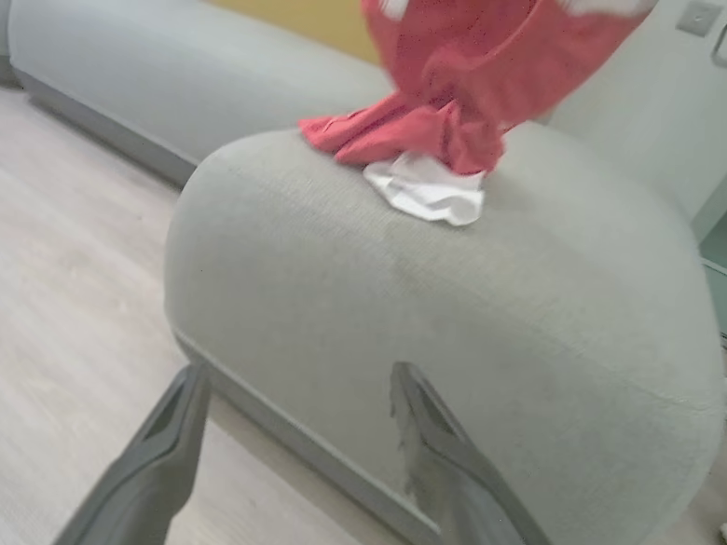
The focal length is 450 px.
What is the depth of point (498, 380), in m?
0.376
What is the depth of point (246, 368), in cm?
53.3
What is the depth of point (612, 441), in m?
0.348
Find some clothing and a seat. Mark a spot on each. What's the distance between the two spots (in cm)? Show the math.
Clothing: at (457, 102), depth ≈ 42.6 cm
Seat: at (429, 316), depth ≈ 39.4 cm
Offset in the image plane ≈ 20.6 cm
Depth offset = 42.6 - 39.4 = 3.2 cm
Total distance = √(offset in the image plane² + depth offset²) = √(20.6² + 3.2²) = 20.8 cm
